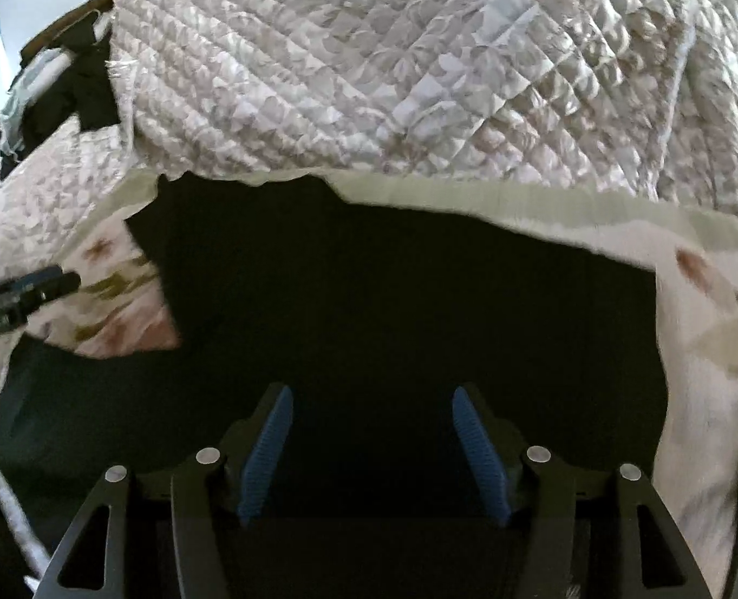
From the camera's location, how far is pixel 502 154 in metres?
0.33

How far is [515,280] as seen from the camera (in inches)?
8.06

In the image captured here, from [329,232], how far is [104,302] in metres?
0.27

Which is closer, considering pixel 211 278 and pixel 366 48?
pixel 211 278

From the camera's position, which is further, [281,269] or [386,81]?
[386,81]

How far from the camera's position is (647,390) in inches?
5.46

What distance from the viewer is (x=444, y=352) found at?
18.5cm

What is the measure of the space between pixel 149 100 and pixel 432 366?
56.1 centimetres

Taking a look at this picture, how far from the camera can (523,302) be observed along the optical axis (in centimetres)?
19.8

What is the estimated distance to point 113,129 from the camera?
0.41 meters

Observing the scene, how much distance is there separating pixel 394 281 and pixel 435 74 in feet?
0.77

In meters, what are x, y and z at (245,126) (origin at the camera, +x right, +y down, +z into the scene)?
(-0.166, -0.233, 0.382)

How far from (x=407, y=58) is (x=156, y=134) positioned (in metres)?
0.41

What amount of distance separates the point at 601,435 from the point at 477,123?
0.31 meters

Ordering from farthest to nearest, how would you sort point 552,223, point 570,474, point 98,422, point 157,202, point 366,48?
point 157,202
point 366,48
point 552,223
point 98,422
point 570,474

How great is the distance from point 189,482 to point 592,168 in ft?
1.43

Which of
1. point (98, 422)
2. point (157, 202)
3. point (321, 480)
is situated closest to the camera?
point (321, 480)

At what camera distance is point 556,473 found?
66 millimetres

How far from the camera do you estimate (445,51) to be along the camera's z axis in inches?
10.22

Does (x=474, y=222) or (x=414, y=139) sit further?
(x=414, y=139)

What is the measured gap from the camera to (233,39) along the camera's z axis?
1.035 feet

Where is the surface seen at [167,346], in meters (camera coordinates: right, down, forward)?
(-0.150, 0.034, 0.213)

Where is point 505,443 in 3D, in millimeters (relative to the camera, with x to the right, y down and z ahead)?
(38, 40, 80)
